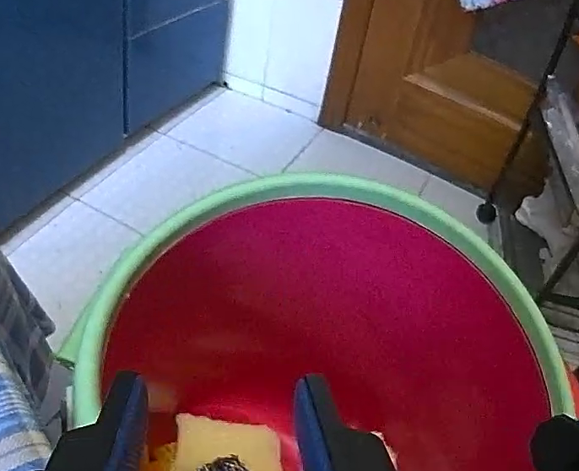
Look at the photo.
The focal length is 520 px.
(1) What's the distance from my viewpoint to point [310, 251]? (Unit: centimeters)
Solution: 31.6 centimeters
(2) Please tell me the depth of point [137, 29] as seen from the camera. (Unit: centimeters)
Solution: 95.3 centimeters
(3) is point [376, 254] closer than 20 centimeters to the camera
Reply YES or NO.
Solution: NO
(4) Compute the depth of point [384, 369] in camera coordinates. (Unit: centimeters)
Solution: 36.1 centimeters
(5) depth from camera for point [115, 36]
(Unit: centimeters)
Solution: 90.4 centimeters
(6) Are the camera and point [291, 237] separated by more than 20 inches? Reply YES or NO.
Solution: NO
